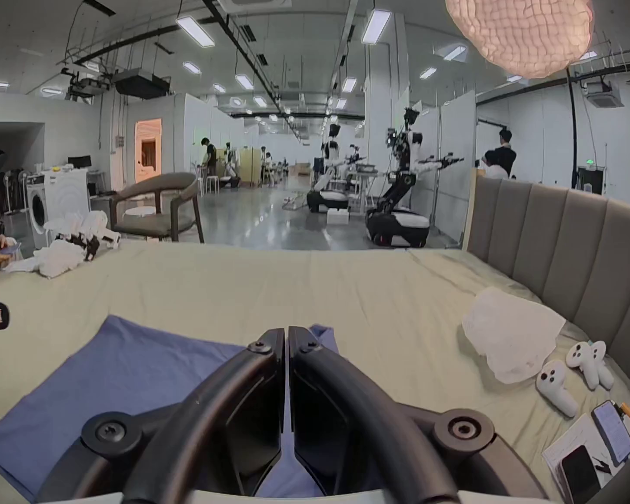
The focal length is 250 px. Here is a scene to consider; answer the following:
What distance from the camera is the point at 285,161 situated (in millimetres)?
7086

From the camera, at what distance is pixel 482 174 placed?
2.964ft

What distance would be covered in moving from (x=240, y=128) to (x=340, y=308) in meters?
7.698

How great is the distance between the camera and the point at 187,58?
5016 millimetres

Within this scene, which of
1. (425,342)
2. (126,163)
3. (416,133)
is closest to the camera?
(425,342)

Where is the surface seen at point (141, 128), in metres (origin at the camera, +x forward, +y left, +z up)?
(5.511, 5.184, 3.620)

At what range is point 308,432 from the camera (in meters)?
0.082

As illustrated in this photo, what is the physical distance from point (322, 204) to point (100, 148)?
22.121 ft

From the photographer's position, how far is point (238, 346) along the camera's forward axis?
0.445 metres

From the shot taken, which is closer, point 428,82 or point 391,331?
point 391,331

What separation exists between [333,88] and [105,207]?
23.407 feet

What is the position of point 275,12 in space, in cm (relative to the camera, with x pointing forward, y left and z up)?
(402.4, 83.0, 580.5)

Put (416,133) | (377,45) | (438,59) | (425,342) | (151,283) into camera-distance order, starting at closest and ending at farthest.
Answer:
(425,342) → (151,283) → (416,133) → (377,45) → (438,59)

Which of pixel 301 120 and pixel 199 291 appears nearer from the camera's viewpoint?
pixel 199 291

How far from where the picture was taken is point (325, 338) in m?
0.485

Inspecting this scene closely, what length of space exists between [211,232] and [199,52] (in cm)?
589.7

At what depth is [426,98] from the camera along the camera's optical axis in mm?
6020

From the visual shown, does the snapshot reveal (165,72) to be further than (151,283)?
Yes

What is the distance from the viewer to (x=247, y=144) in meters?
6.898

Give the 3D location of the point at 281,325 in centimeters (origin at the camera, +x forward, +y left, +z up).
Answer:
(52.6, 7.1, -16.2)

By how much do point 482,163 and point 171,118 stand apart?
294.08 inches

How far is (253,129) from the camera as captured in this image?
6.902m

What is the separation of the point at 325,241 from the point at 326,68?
21.516 ft
